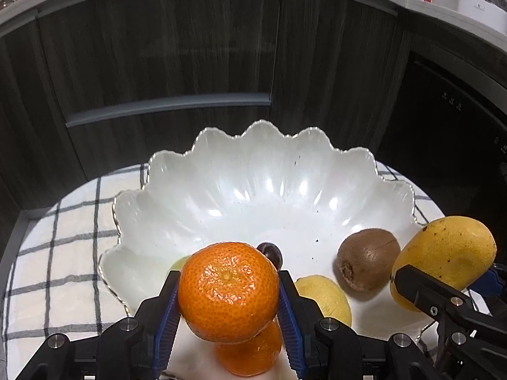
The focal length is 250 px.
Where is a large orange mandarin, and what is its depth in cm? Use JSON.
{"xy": [227, 296], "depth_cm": 9.0}
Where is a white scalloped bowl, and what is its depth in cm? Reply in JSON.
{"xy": [300, 194], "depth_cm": 28.3}
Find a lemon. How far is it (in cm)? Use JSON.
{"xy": [318, 288], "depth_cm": 16.0}
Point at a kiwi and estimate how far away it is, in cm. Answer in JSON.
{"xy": [366, 257], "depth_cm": 18.3}
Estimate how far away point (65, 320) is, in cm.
18.8
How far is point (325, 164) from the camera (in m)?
0.273
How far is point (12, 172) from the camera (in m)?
0.646
